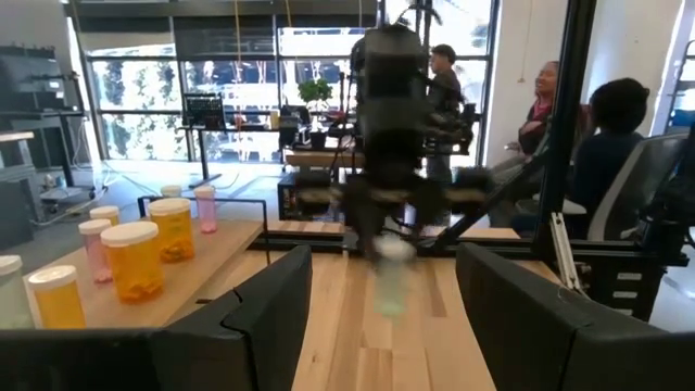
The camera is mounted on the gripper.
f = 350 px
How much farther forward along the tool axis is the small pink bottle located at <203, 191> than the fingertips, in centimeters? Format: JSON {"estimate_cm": 35.4}
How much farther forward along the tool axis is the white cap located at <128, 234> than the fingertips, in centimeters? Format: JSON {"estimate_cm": 18.6}
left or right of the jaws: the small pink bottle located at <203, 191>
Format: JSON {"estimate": "left"}
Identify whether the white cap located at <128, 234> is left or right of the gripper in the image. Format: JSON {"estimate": "left"}
